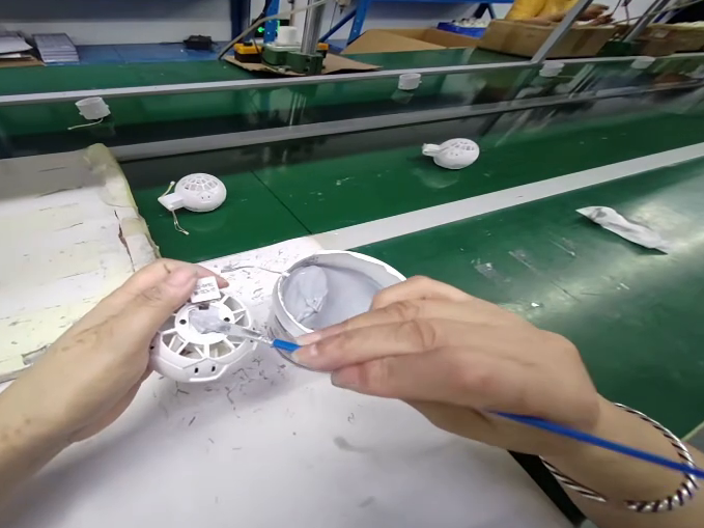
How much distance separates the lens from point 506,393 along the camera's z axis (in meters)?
0.106

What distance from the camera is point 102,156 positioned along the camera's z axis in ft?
1.210

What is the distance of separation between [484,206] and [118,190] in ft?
1.652

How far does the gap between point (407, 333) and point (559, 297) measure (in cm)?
36.6

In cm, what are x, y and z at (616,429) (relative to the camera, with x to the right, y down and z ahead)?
(10.6, 9.1, 18.7)

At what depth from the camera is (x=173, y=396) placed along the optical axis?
232 mm

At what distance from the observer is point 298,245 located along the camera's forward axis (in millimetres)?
372

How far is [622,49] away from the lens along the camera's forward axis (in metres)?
1.654

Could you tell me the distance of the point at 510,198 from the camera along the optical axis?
1.878 feet

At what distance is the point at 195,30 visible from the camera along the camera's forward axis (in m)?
1.864

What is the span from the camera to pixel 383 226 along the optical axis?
0.445m

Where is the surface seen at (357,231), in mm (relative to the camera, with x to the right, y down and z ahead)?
(4, -56, 424)

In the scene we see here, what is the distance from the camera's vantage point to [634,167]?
70.1cm

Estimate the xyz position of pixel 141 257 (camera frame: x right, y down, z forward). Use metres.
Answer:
(-0.195, -0.006, 0.267)

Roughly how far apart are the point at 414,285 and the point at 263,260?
0.220 meters

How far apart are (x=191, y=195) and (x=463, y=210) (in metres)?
0.376
